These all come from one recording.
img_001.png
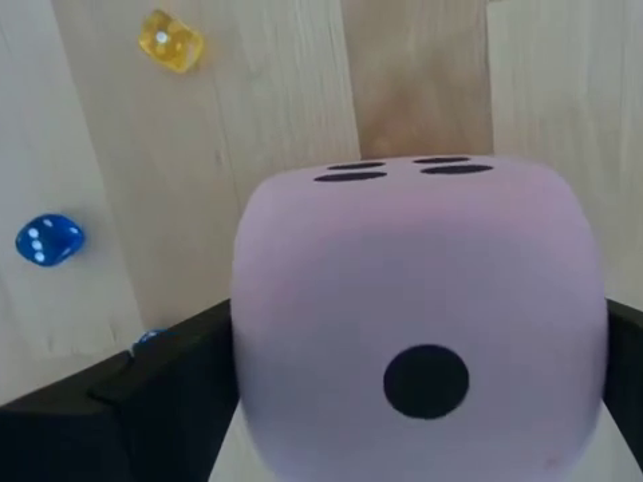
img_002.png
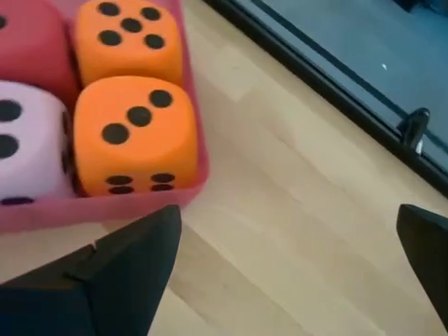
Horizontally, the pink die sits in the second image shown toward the left.
